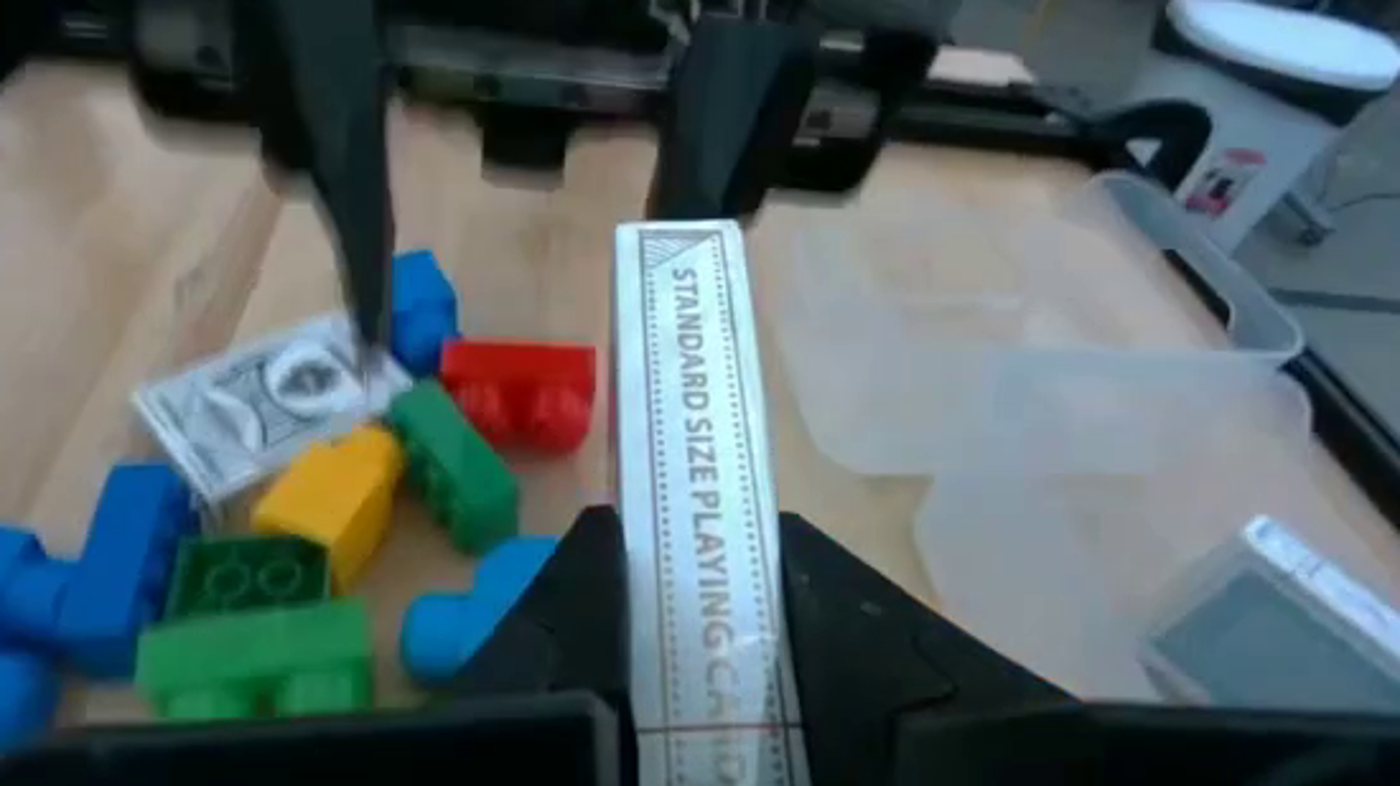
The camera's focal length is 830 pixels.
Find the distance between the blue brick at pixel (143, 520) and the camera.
Roughly 26 cm from the viewpoint.
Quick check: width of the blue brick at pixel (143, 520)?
The blue brick at pixel (143, 520): about 3 cm.
